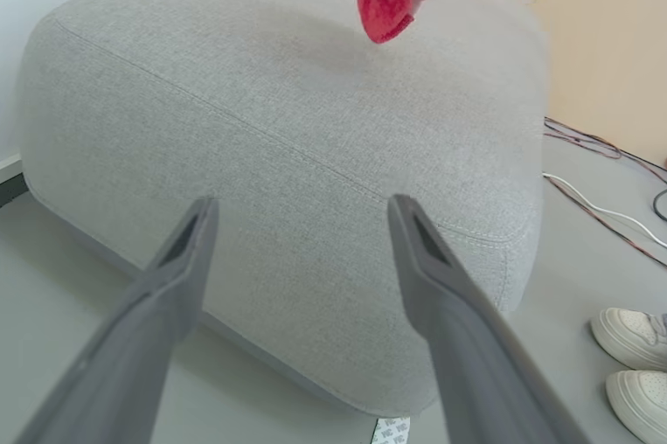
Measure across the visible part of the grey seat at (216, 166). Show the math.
Physical size ≈ 51.0 cm
Opposite edges: (20, 138), (540, 214)
Size in the image = sqrt((540 - 20)^2 + (214 - 138)^2) = 526 px
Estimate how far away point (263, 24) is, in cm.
43.7
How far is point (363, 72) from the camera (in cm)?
41.0
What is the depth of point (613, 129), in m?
1.206
